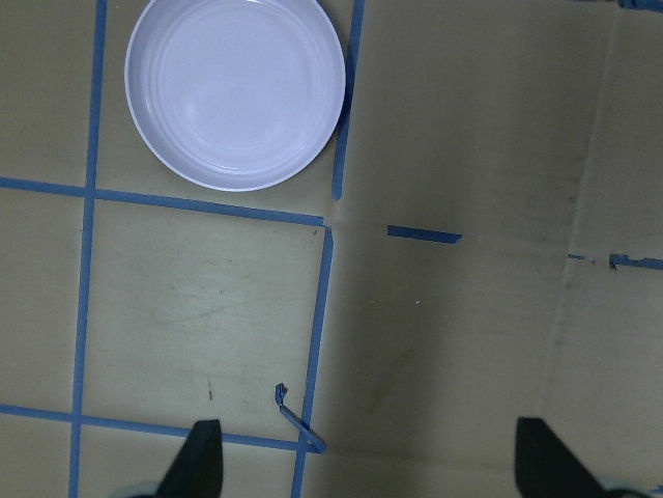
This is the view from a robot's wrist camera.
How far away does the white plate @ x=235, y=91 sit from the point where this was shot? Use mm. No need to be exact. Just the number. 453
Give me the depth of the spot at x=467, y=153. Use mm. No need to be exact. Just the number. 464
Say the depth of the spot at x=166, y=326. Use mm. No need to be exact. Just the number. 490
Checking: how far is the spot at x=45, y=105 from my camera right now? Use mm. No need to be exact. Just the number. 460
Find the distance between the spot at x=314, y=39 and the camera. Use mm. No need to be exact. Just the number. 439
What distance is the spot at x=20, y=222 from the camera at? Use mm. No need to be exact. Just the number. 476
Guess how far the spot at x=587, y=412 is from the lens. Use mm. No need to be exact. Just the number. 501
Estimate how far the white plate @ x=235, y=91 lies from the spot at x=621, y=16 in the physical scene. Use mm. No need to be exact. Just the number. 368
